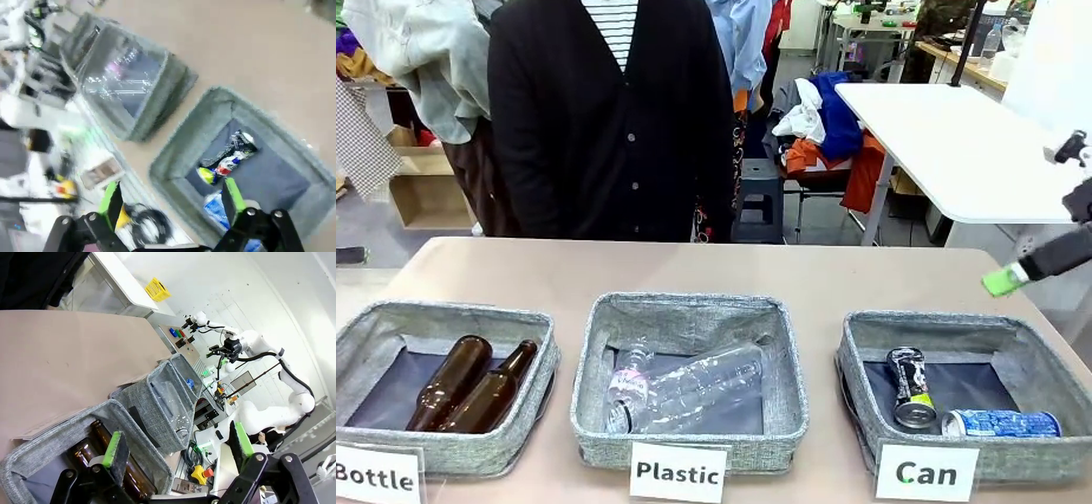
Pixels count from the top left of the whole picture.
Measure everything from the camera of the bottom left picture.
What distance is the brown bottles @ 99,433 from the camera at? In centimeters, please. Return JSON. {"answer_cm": 35.7}
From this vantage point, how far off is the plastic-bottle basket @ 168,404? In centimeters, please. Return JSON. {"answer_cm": 71.3}
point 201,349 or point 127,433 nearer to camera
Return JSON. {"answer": "point 127,433"}
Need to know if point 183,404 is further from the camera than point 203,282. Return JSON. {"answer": false}
